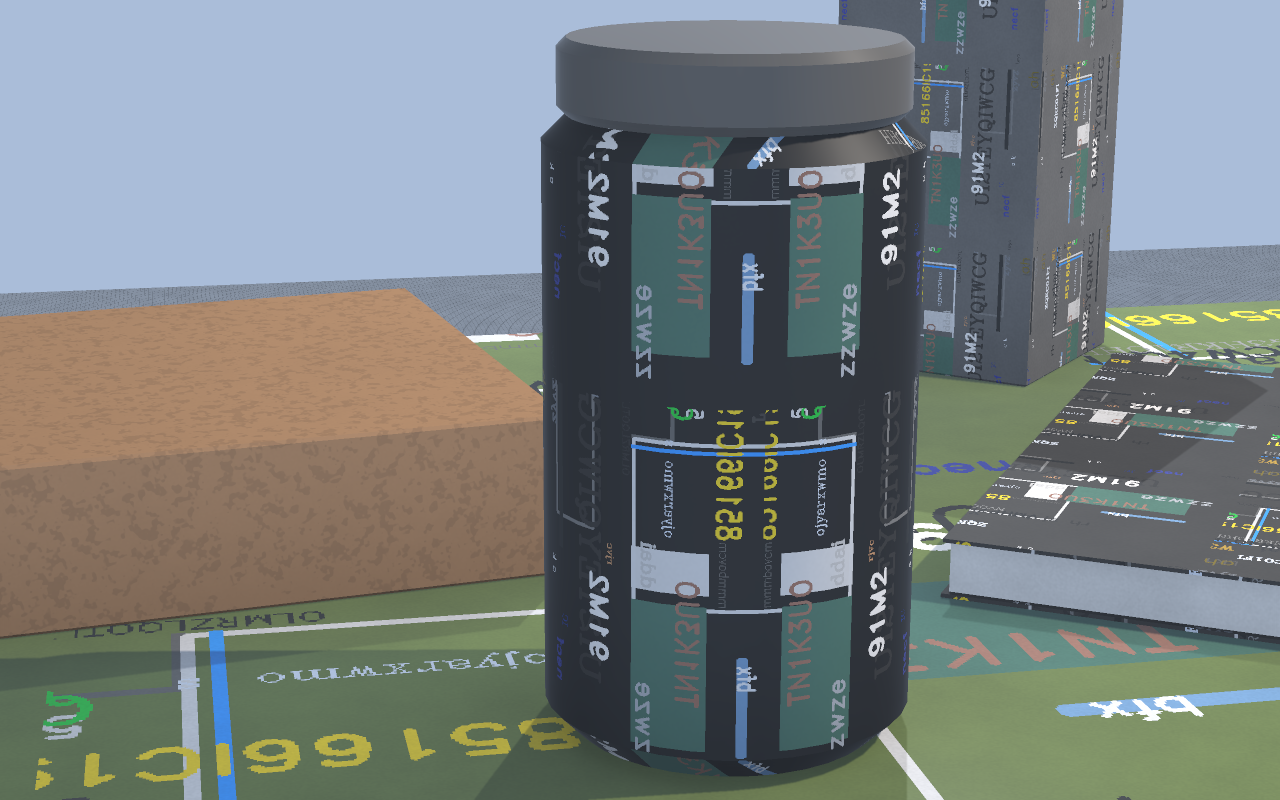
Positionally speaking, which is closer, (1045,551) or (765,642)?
(765,642)

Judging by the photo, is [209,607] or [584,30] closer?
[584,30]

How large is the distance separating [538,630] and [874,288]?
140 mm

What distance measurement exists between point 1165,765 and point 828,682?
0.234ft

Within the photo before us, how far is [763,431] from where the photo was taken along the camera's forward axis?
0.42 meters

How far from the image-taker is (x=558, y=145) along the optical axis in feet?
1.40

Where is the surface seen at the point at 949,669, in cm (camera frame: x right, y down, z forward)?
(6.8, 5.9, 49.6)

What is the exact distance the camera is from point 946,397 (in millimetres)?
724

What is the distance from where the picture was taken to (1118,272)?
5.30 meters

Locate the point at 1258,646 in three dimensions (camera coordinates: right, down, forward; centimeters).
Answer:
(14.0, 5.6, 51.0)

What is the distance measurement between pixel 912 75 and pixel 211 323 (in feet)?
0.91

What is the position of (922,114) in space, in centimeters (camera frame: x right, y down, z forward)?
(9.2, -9.3, 73.5)

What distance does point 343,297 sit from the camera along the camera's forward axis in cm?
67.6

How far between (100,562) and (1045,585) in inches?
8.68

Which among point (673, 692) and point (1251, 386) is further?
point (1251, 386)

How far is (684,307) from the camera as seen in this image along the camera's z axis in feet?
1.35

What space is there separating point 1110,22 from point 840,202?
1.241ft

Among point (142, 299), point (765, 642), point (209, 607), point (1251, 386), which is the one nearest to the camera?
point (765, 642)

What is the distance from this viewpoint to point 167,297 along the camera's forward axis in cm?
499.7

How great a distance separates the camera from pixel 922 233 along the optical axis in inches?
17.15

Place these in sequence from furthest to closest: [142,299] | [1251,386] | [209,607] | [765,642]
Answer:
1. [142,299]
2. [1251,386]
3. [209,607]
4. [765,642]

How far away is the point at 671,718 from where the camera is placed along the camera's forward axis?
0.43 m

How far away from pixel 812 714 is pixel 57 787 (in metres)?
0.15
